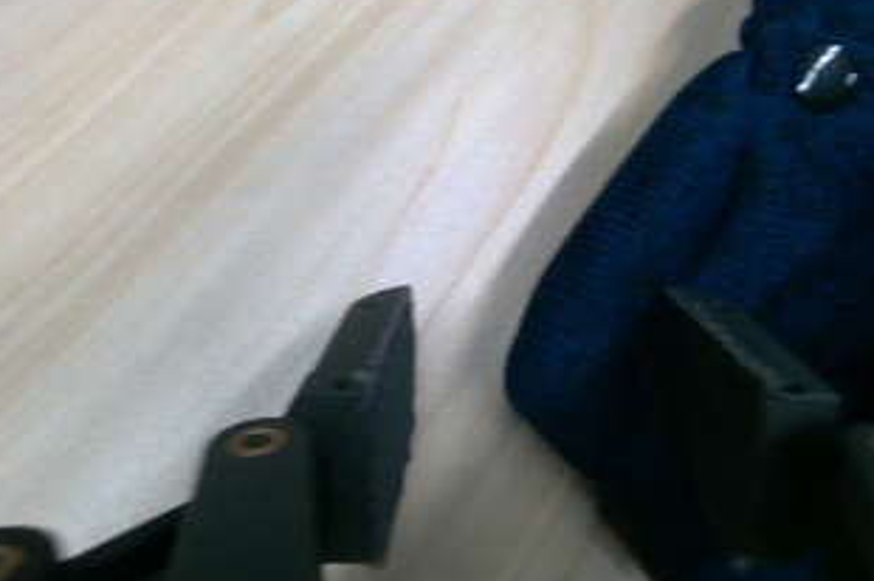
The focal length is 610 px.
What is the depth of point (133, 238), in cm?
11.5
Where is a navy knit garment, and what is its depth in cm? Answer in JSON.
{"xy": [872, 218], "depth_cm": 10.0}
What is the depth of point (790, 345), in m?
0.097
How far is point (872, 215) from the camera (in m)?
0.100
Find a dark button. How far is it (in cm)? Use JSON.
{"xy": [827, 80], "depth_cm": 11.4}
